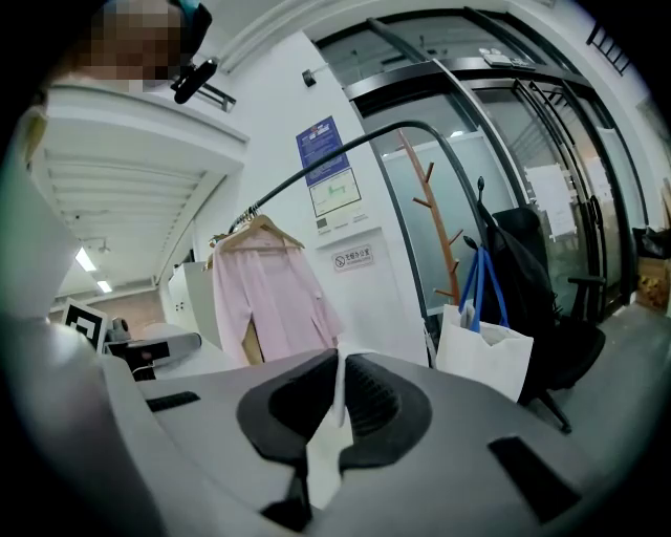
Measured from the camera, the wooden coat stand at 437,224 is 60.2 cm away.
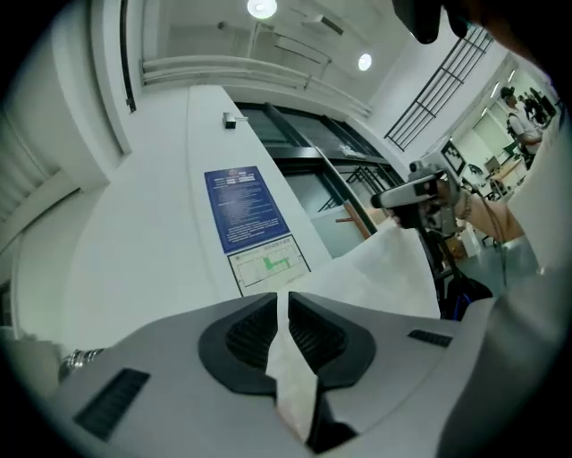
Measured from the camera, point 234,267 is 47.9 cm away.
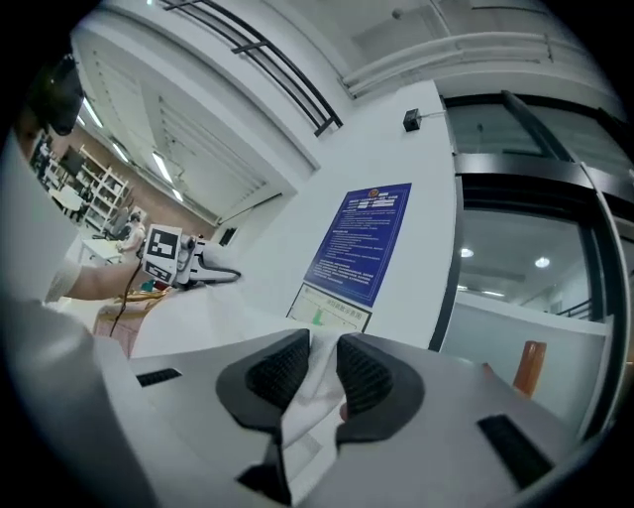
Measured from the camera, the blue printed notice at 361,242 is 48.3 cm away.
